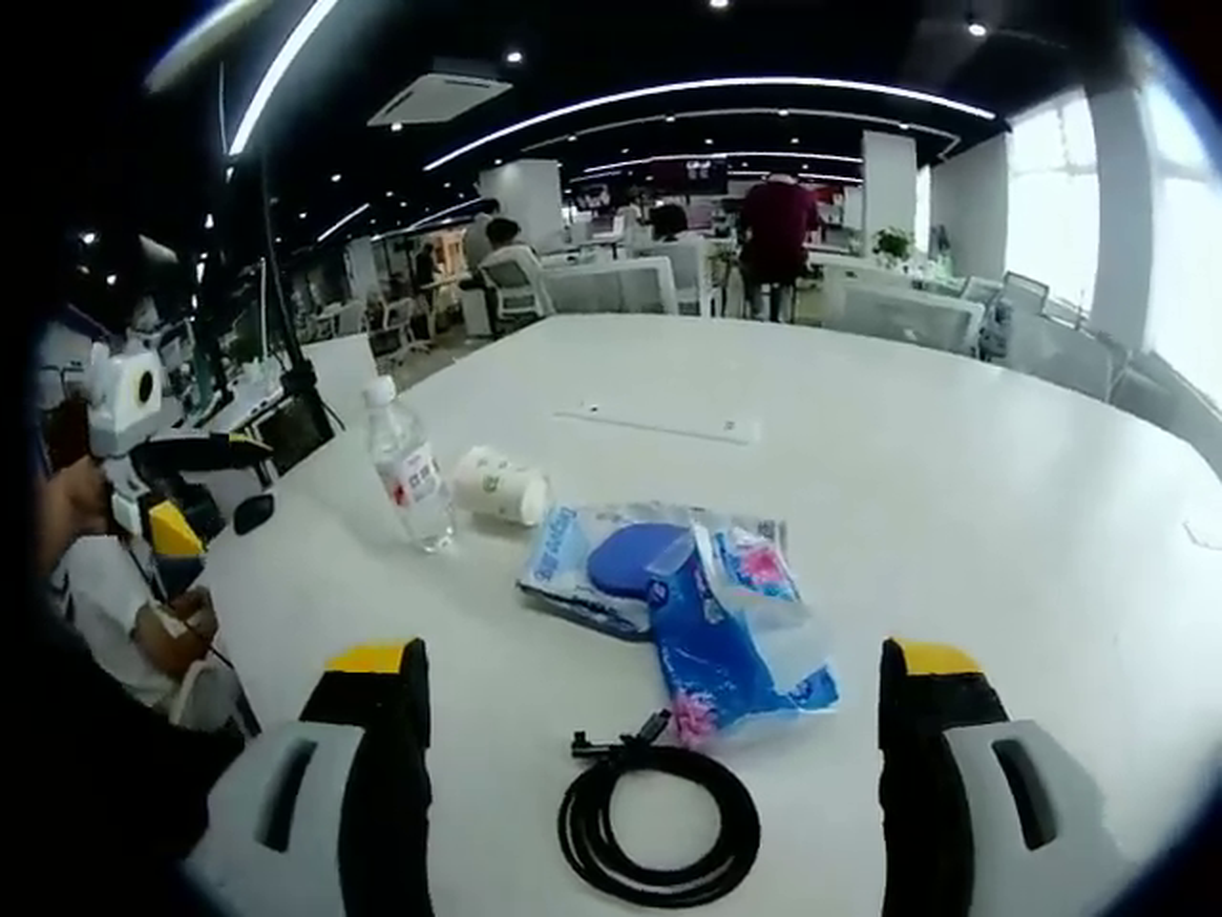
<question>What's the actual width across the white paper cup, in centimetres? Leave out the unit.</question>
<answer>5.7</answer>
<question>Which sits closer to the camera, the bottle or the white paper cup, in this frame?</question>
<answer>bottle</answer>
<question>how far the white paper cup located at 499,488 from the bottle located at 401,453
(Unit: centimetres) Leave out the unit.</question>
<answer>10.2</answer>
